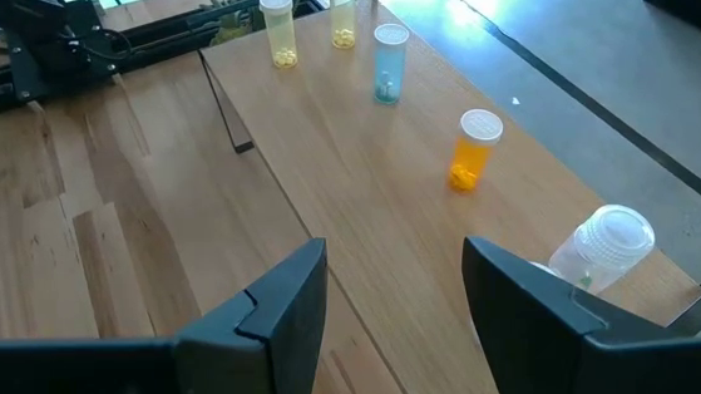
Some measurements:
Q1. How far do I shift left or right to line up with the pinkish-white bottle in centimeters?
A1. 11.9 centimeters right

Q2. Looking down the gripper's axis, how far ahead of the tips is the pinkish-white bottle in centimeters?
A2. roughly 9.6 centimeters

